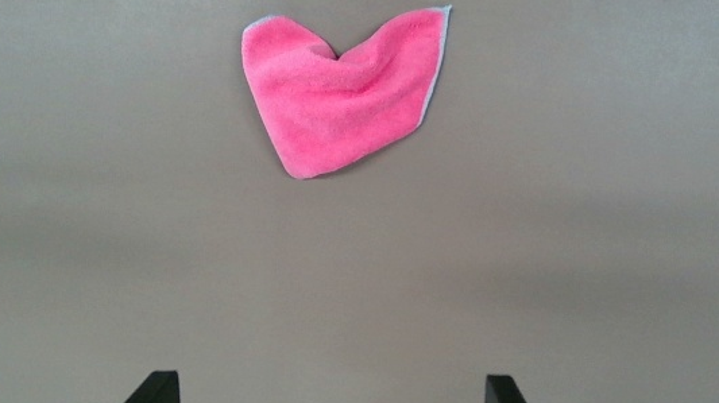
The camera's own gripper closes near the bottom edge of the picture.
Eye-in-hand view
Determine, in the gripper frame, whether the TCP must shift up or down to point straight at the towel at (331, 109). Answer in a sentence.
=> The gripper should go up.
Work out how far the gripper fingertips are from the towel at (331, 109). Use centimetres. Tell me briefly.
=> Estimated at 40.4 cm.
